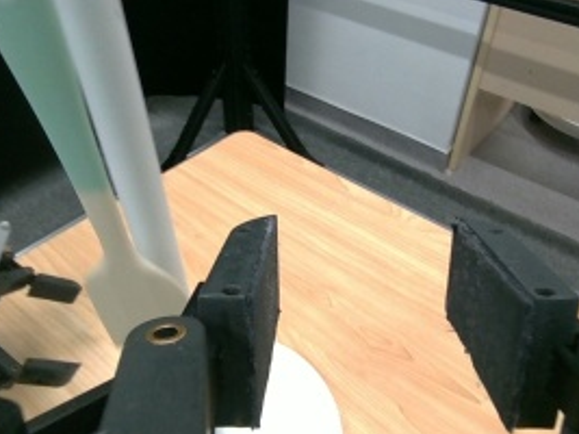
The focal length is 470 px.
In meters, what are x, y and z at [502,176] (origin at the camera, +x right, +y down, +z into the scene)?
(0.769, -0.145, 1.649)

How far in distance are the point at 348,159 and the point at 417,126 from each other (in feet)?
0.896

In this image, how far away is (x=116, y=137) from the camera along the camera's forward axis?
0.578ft

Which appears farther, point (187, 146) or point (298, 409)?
point (187, 146)

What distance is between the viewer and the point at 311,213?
0.608 m

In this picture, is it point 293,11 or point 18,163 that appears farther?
point 293,11

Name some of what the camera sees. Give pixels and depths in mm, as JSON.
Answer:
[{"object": "spatula blade", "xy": [126, 283], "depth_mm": 198}]

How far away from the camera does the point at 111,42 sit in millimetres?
153

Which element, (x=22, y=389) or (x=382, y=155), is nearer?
(x=22, y=389)

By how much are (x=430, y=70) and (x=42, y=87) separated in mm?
1529

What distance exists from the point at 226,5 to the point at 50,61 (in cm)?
126.8

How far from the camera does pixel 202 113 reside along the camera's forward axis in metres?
1.604

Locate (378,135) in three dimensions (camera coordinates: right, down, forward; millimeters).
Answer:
(339, -308, 1770)

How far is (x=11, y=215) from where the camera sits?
1.491 metres

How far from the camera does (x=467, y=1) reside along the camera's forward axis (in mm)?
1300

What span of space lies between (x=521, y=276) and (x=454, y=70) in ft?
4.988

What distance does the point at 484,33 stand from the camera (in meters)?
1.329

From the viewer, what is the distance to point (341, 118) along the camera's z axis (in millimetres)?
1850
